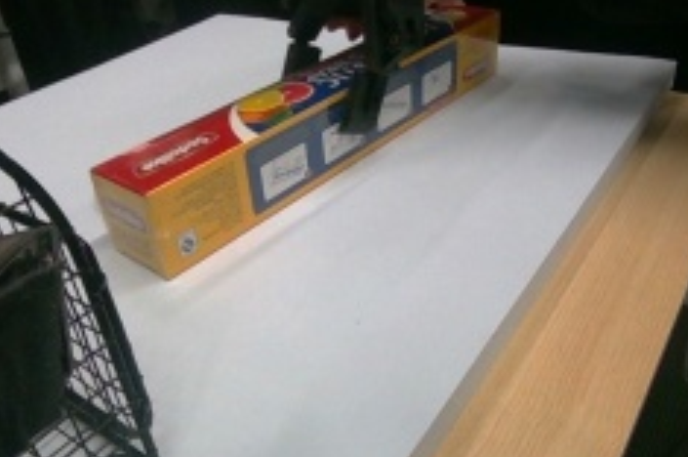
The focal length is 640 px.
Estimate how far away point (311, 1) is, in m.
0.406
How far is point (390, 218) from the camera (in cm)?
36.4
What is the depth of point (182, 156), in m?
0.333
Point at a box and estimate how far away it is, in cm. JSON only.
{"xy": [221, 171], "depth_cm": 33.4}
